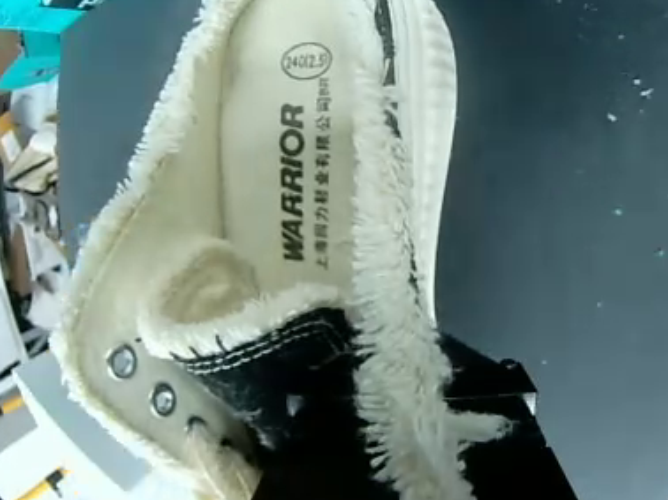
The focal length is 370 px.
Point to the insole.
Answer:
(297, 170)

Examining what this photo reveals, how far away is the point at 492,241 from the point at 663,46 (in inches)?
5.63

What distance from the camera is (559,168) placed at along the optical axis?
15.5 cm

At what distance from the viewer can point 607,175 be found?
0.14 metres

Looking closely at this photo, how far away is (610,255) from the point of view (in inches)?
6.05

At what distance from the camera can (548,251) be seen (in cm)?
16.8

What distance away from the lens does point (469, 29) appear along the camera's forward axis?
15.5 cm

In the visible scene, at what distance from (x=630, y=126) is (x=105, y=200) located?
0.42 meters

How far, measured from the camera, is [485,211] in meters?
0.18

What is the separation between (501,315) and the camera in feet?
0.62

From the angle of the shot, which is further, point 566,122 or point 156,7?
point 156,7

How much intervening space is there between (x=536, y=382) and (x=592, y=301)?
0.06 meters

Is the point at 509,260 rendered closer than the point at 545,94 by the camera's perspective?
No

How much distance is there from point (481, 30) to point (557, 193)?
0.302ft

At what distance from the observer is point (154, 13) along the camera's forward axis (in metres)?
0.24

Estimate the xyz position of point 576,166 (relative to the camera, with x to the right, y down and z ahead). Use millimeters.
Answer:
(117, -39, 151)

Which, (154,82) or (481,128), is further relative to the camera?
(154,82)

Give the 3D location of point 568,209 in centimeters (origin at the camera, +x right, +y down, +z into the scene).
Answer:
(11.5, -1.8, 15.8)
